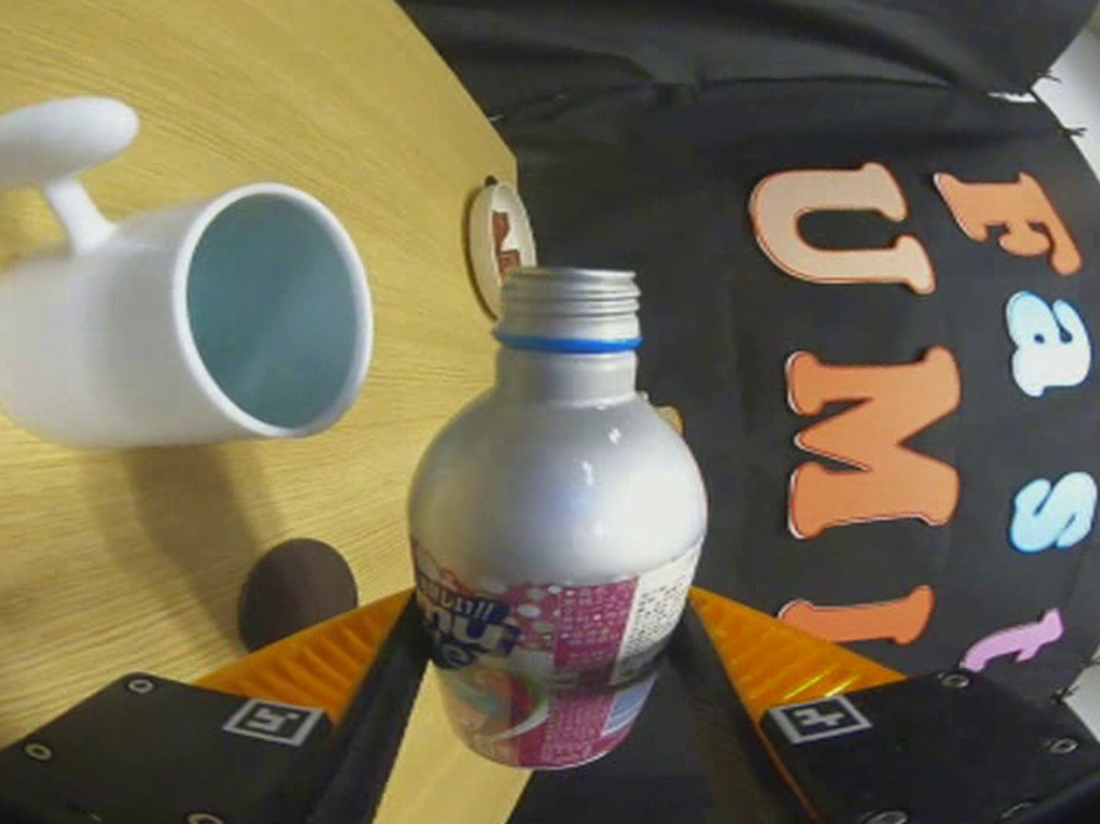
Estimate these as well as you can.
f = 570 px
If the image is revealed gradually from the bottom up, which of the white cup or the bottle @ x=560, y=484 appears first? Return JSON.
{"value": "the bottle"}

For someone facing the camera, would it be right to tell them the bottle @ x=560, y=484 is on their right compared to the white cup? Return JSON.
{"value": "no"}

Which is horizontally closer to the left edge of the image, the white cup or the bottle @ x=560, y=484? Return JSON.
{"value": "the white cup"}

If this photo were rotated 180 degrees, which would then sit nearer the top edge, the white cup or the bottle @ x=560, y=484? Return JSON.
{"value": "the bottle"}

